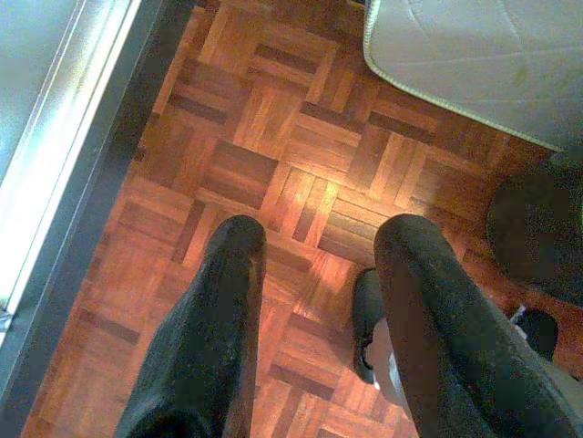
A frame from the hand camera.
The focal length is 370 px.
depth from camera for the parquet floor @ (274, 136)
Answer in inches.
Depth: 26.1 in.
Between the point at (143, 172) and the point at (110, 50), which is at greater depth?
That's the point at (143, 172).
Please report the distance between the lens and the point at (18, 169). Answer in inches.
That's 20.4 in.
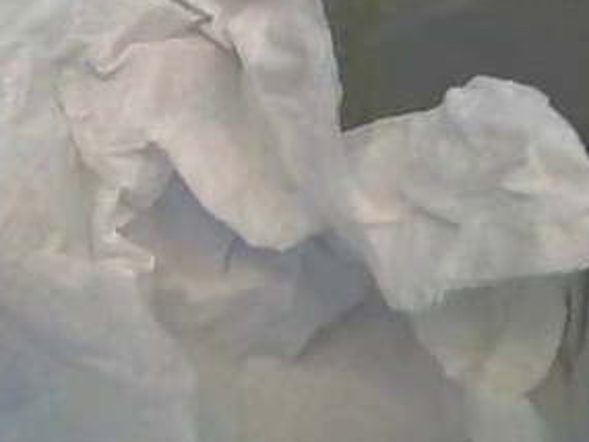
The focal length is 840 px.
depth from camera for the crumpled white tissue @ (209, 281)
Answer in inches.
Depth: 3.8 in.
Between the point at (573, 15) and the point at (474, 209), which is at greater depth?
That's the point at (573, 15).
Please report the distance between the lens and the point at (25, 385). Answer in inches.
That's 3.6 in.
